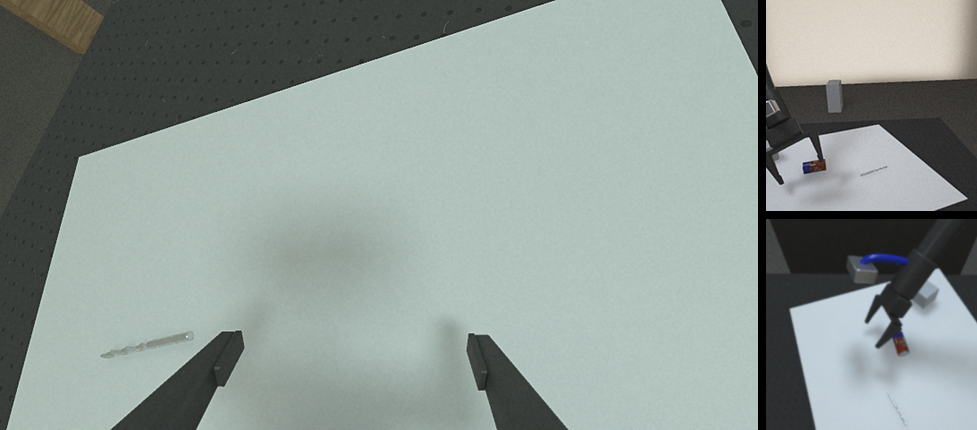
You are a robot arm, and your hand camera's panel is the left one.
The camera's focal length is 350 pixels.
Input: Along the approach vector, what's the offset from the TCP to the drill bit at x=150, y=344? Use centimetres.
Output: Roughly 5.9 centimetres ahead of the tips.
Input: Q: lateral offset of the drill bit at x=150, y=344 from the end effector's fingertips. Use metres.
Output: Should be 0.123 metres to the left.
